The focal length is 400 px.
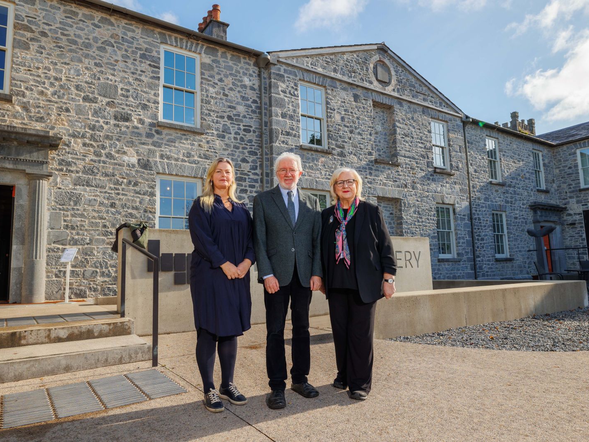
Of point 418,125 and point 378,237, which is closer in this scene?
point 378,237

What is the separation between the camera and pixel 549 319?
6836 mm

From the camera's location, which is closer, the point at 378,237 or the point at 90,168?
the point at 378,237

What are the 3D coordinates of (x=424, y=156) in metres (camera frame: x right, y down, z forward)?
(4.43, -2.21, 13.68)

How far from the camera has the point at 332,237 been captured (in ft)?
10.9

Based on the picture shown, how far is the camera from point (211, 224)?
9.81ft

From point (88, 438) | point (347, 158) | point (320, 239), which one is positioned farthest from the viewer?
point (347, 158)

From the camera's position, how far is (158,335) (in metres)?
5.46

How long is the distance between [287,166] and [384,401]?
6.29 feet

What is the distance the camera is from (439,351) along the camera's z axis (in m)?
4.50

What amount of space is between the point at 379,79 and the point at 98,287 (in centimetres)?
1029

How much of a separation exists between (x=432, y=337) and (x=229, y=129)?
6.73 metres

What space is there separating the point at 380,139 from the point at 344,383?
10.7 metres

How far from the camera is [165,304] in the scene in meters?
5.59

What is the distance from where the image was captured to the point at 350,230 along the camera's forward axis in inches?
129

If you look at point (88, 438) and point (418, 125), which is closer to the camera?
point (88, 438)

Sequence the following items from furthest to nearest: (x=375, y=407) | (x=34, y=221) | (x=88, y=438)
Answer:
1. (x=34, y=221)
2. (x=375, y=407)
3. (x=88, y=438)

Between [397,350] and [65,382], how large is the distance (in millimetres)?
3392

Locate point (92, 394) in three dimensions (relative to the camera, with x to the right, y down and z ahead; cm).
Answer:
(-161, 138, 310)

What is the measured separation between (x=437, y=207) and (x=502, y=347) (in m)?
9.54

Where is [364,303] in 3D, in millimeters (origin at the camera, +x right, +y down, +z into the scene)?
(546, 644, 3120)

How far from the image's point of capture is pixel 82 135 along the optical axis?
308 inches

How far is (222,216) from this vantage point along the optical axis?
3.02 m
